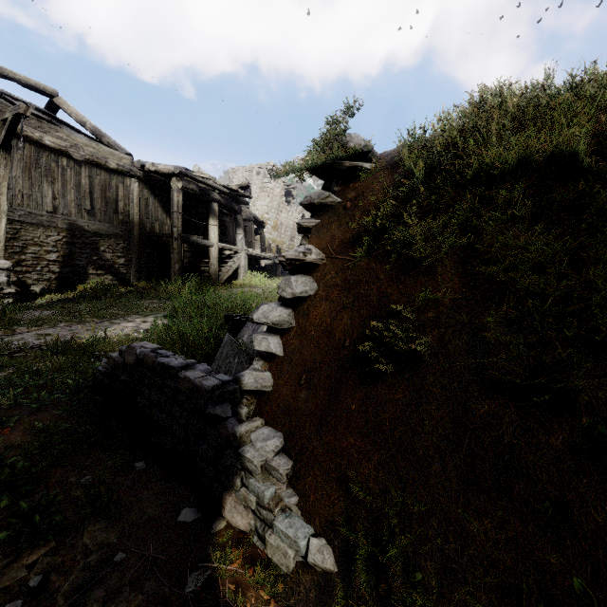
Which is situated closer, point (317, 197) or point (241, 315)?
point (317, 197)

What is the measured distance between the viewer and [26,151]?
30.2 feet

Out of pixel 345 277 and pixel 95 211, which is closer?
pixel 345 277

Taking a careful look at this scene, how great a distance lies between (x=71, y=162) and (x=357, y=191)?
40.3 feet

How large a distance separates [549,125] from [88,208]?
42.9 ft

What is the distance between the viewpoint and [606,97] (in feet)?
5.23

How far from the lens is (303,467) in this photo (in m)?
2.07

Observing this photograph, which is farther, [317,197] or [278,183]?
[278,183]

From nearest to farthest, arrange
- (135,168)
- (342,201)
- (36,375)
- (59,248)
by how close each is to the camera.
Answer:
(342,201) → (36,375) → (59,248) → (135,168)

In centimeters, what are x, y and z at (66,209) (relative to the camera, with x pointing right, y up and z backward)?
(-798, 318, -1023)

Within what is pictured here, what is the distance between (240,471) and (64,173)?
12378mm

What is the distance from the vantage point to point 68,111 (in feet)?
43.3

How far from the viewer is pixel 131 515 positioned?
222cm

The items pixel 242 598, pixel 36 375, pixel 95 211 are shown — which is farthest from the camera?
pixel 95 211

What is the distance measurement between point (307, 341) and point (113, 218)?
12.6 m

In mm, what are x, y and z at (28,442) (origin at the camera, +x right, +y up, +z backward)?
(-2509, -1270, -2773)

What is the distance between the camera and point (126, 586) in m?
1.76

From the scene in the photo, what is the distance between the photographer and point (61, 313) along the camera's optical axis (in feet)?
22.7

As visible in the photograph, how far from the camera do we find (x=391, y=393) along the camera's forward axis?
5.81ft

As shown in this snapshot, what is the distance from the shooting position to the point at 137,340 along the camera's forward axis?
5.45 metres

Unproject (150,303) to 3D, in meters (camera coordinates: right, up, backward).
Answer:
(-4.32, -0.01, -8.56)

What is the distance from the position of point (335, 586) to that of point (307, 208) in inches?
98.4

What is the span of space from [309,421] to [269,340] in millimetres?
723
